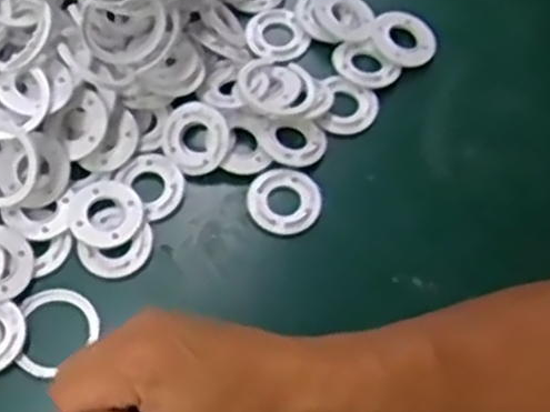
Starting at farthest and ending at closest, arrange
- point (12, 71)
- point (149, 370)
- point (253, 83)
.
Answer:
1. point (253, 83)
2. point (12, 71)
3. point (149, 370)

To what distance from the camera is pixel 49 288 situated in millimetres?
500

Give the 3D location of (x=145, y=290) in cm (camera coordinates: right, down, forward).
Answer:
(-7.7, 5.0, 50.8)

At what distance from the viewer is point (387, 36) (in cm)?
58.2

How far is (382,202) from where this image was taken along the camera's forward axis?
21.45 inches

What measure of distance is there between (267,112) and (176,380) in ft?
0.698

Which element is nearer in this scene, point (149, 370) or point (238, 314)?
point (149, 370)

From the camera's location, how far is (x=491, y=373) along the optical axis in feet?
1.388

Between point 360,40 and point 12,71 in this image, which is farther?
point 360,40

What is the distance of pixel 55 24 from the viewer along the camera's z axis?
51.1cm

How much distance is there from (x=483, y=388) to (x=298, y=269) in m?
0.136

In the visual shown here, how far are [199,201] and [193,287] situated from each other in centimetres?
5.6

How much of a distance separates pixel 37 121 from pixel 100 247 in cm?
8.3

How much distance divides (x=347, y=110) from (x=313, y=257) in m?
0.106

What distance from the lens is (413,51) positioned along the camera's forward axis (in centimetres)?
58.1

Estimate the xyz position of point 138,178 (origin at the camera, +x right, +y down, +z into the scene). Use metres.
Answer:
(-0.086, -0.018, 0.538)

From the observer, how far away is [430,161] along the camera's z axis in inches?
22.11

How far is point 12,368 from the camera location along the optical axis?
476mm

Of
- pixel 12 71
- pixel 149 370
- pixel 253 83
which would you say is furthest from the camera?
pixel 253 83

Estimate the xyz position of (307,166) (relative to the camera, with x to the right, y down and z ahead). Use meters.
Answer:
(0.020, -0.025, 0.541)

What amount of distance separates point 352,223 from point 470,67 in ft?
0.501

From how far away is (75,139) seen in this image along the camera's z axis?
1.744ft
